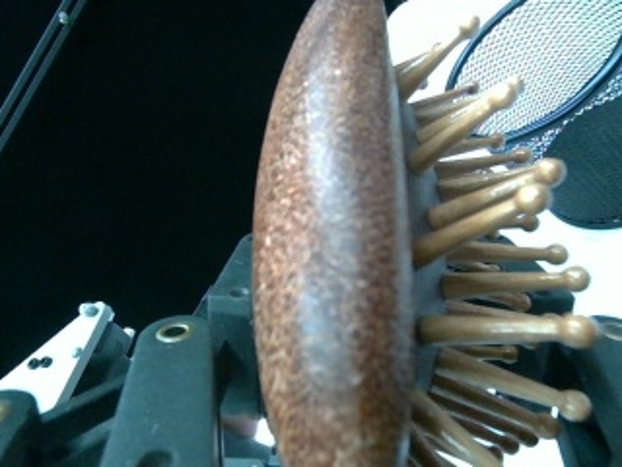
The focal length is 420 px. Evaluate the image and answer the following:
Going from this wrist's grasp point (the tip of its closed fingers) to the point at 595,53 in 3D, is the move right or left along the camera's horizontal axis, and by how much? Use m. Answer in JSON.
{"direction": "right", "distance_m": 0.109}

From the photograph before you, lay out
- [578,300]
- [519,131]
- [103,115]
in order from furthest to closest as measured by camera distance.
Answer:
1. [103,115]
2. [578,300]
3. [519,131]

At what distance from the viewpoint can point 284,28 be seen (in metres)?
1.339

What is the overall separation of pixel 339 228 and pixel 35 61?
119.7cm

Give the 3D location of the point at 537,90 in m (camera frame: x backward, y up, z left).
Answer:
(-0.207, 0.073, -0.115)

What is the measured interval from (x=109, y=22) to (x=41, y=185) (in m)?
0.434

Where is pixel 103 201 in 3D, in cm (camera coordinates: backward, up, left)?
(-114.4, 8.5, 54.4)

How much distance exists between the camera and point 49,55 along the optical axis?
0.997 meters

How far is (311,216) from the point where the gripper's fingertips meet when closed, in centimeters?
5.9

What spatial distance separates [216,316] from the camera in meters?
0.077

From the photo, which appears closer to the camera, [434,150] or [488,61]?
[434,150]

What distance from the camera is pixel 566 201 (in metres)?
0.215

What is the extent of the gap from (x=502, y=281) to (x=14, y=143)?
120.2 centimetres

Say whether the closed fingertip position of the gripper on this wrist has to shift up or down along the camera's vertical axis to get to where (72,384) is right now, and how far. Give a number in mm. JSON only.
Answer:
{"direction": "down", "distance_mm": 52}

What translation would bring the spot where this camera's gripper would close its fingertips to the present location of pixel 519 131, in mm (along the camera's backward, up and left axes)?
(-57, 48, -71)

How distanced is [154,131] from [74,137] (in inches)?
7.57

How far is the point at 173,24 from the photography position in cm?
115.2

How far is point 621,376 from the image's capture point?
0.059 meters

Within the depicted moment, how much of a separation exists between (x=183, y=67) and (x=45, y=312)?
0.748 meters

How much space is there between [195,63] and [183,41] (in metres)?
0.060

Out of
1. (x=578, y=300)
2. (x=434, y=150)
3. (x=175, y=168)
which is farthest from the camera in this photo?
(x=175, y=168)

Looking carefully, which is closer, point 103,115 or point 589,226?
point 589,226

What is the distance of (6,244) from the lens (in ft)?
3.446

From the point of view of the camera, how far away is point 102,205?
1.145m

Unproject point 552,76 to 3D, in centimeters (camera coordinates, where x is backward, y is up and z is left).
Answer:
(-20.1, 7.8, -12.0)

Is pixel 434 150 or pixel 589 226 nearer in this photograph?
pixel 434 150

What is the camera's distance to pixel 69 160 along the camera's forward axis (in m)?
1.078
